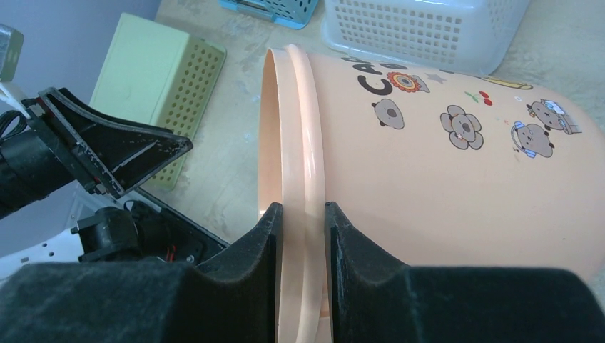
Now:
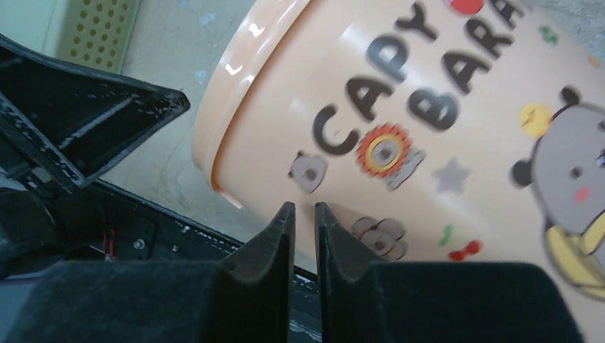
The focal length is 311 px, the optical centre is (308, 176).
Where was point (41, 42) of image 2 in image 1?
[150, 115]
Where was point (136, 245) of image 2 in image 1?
[188, 259]
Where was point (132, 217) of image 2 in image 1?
[188, 238]
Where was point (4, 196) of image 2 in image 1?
[113, 212]
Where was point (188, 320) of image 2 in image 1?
on the gripper
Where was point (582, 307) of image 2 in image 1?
hidden
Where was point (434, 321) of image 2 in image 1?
on the gripper
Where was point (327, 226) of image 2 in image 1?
on the gripper
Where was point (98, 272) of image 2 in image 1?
on the gripper
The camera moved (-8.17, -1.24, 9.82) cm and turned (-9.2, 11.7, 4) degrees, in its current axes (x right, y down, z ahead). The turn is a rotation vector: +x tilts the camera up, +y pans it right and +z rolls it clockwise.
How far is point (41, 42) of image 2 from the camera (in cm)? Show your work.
Match in image 1: (150, 115)
Lens distortion: small
Corrected for the turn = (150, 115) rotated by (9.2, -11.7, -4) degrees = (42, 64)
Disparity in y = 64 - 42 = 22 px
Pixels from centre = 64 - 176 = -112 px
Depth = (focal length * move down - pixels from centre * move ahead) / disparity = (311 * (-1.24) - (-112) * 9.82) / 22 = (-385.64 - (-1099.84)) / 22 = 714.2 / 22 = 32.5 cm
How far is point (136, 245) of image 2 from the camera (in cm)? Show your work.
Match in image 1: (188, 259)
Lens distortion: small
Corrected for the turn = (188, 259) rotated by (9.2, -11.7, -4) degrees = (118, 224)
Disparity in y = 224 - 245 = -21 px
Pixels from centre = 224 - 176 = 48 px
Depth = (focal length * move down - pixels from centre * move ahead) / disparity = (311 * (-1.24) - 48 * 9.82) / (-21) = (-385.64 - 471.36) / (-21) = -857 / (-21) = 40.8 cm
